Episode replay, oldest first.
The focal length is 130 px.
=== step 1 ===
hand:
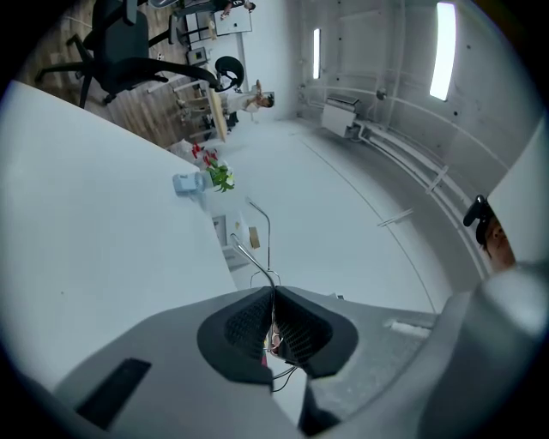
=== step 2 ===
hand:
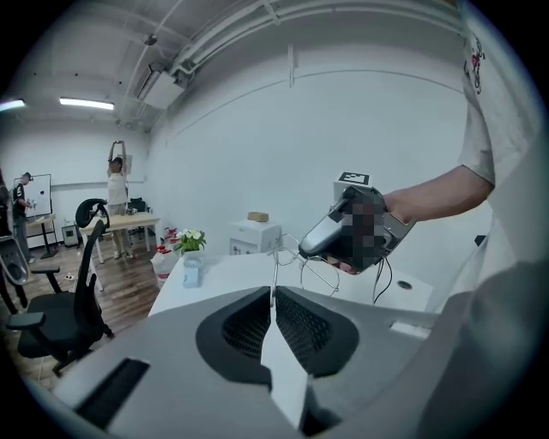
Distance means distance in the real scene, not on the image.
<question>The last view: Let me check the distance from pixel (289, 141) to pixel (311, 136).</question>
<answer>0.18 m</answer>
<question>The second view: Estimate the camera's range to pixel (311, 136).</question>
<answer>0.85 m</answer>
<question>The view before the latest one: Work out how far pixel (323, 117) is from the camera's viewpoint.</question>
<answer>2.40 m</answer>
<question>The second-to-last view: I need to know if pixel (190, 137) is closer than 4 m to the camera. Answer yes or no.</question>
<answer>yes</answer>
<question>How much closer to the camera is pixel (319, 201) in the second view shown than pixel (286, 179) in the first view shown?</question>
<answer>0.71 m</answer>
